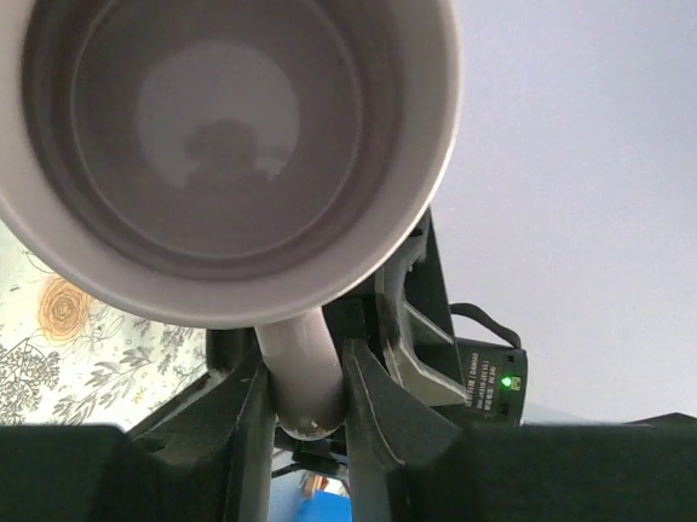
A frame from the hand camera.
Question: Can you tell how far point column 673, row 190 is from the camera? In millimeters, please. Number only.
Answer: 691

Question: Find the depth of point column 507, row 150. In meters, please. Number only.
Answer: 0.733

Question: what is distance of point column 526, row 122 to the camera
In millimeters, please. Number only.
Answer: 719

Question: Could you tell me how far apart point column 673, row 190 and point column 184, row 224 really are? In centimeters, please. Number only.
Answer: 73.2

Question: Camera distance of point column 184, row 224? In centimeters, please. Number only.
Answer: 12.6

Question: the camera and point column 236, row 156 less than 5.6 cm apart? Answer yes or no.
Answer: no

